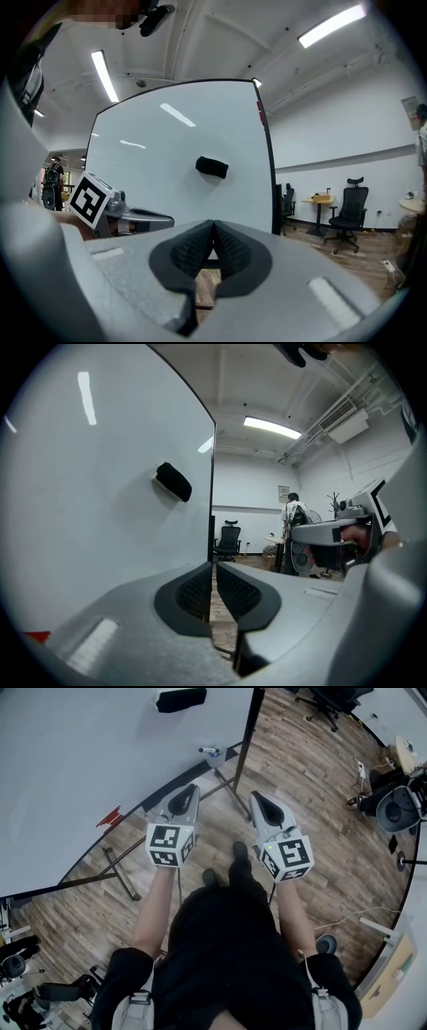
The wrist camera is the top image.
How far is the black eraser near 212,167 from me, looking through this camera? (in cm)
Roughly 35.6 cm

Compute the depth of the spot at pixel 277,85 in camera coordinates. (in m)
Roughly 1.667 m

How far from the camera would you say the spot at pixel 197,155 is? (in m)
Roughly 0.401 m

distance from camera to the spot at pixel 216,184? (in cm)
Roughly 38.6 cm

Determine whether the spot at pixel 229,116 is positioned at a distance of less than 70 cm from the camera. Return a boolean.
True

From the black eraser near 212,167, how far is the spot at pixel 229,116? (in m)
Roughly 0.250 m

